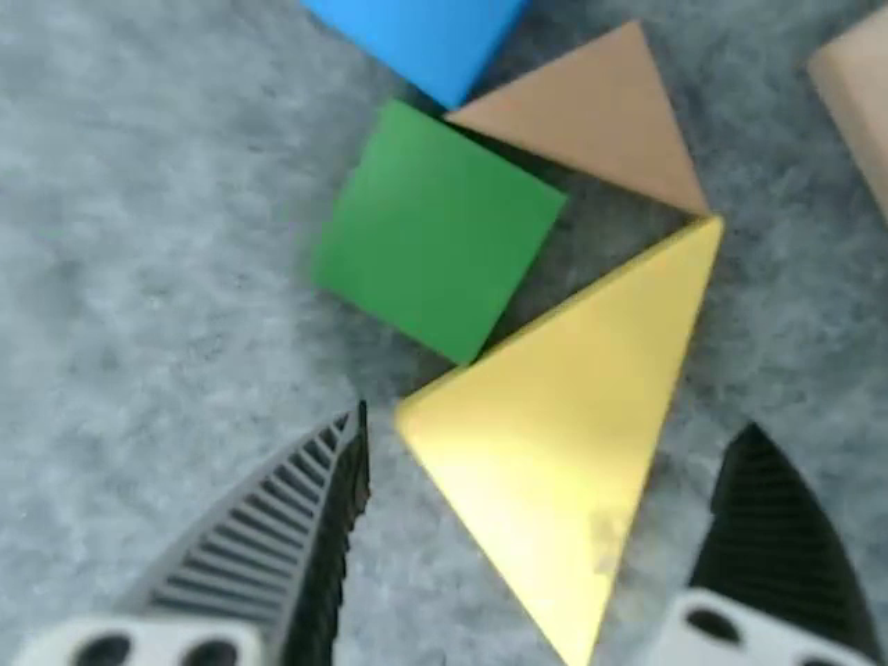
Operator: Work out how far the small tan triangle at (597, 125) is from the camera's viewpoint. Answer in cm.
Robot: 10.4 cm
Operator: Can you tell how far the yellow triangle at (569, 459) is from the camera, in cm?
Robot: 11.7 cm
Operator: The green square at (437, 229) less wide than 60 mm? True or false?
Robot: True
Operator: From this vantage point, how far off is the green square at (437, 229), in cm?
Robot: 11.0 cm
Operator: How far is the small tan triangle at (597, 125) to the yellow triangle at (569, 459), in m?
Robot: 0.059 m
